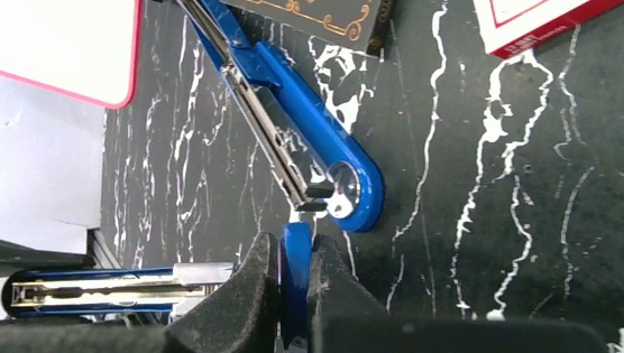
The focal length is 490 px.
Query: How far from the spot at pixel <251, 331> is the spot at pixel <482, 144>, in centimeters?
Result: About 13.4 centimeters.
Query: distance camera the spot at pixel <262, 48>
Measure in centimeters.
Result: About 31.0 centimeters.
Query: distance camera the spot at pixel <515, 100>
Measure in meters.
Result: About 0.169 meters.
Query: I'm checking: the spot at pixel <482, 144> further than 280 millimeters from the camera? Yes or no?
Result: No.
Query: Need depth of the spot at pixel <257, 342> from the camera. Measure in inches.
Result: About 2.6 inches.
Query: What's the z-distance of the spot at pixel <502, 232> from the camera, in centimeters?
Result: About 17.2 centimeters.
